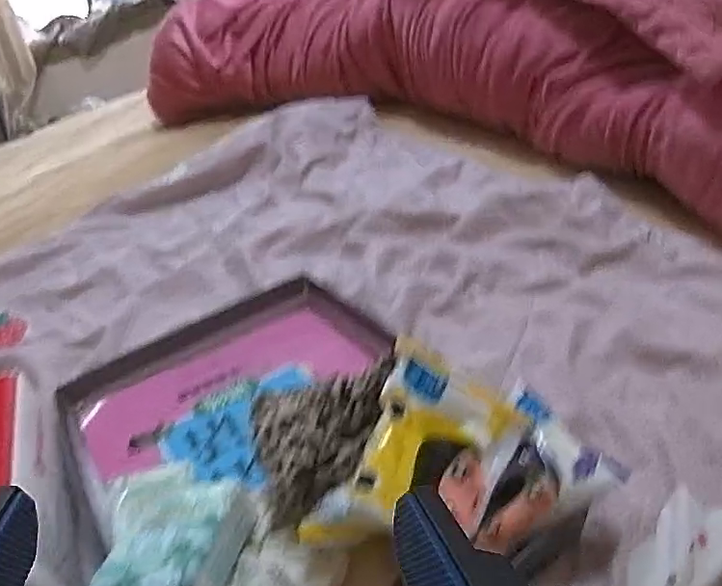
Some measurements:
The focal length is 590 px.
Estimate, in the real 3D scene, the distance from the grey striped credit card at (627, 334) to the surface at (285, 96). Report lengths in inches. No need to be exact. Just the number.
no grey striped credit card visible

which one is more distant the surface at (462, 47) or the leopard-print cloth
surface at (462, 47)

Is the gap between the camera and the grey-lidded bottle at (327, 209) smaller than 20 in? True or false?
not in the image

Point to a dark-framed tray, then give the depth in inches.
(77, 448), 14 in

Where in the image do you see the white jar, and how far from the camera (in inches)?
not in this picture

